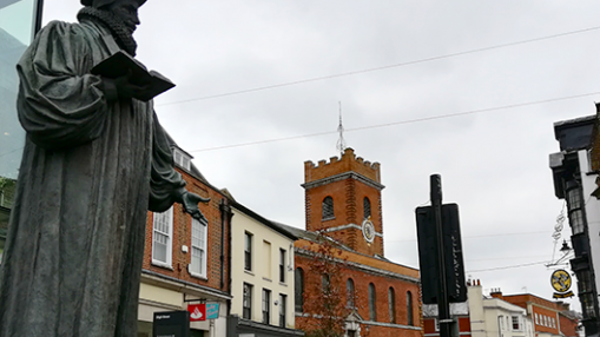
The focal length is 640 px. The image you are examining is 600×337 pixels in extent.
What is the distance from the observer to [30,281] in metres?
2.74

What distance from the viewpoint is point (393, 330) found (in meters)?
52.9

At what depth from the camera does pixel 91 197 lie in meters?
2.85

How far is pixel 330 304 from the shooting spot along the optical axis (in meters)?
33.3

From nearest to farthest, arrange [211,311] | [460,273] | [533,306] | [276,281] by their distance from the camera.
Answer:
1. [460,273]
2. [211,311]
3. [276,281]
4. [533,306]

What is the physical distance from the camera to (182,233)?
21.1 meters

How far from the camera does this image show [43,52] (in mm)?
2871

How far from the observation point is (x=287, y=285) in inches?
1221

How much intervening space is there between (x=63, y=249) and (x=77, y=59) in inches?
35.3

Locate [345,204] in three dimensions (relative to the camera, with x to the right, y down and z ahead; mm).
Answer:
(4310, 3381, 59830)

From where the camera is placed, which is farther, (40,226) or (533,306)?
(533,306)

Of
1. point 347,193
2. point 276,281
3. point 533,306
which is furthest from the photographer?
point 533,306

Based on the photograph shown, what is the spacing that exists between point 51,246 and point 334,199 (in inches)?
2313

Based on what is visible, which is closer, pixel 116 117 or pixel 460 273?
pixel 116 117

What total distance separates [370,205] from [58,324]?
60.9 meters

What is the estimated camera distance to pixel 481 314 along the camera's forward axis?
232ft

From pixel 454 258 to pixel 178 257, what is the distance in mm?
15349

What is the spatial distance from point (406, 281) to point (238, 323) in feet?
111

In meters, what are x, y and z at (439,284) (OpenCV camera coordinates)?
(1.40, 1.17, 6.43)

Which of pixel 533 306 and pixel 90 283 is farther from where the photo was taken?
pixel 533 306

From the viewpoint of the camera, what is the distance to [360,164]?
203ft

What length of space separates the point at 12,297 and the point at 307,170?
202 ft

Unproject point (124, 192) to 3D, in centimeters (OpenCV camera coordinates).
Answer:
(-83, 11, 300)
